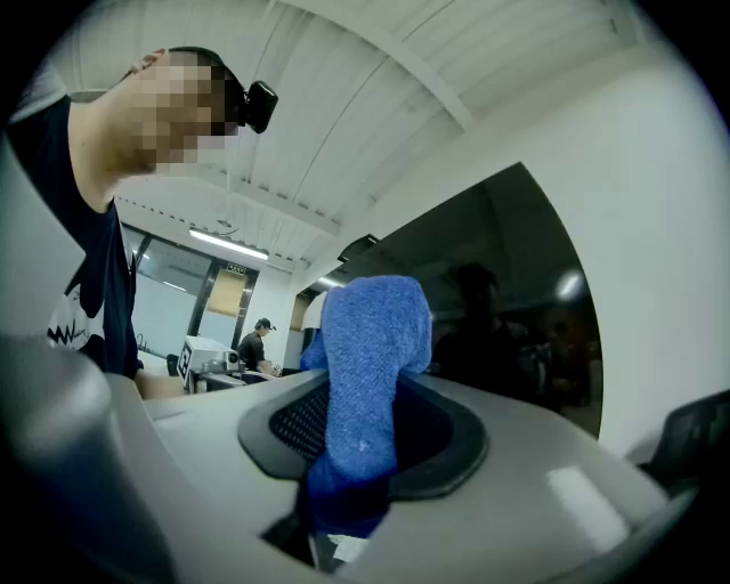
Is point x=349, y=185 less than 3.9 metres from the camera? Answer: Yes
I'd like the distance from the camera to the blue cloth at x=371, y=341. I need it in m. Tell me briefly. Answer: The camera sees the blue cloth at x=371, y=341 at a depth of 0.09 metres.
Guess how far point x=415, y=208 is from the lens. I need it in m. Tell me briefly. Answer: Relative to the camera, point x=415, y=208 sits at a depth of 1.14 metres.
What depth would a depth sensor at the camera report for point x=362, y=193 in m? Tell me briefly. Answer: Point x=362, y=193 has a depth from the camera of 1.71 metres.
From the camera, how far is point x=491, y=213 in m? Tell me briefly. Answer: Point x=491, y=213 appears at a camera distance of 0.30 metres.
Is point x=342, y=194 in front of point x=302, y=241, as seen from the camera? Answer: Yes
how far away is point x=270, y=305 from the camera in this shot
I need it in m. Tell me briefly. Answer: Point x=270, y=305 appears at a camera distance of 2.95 metres.
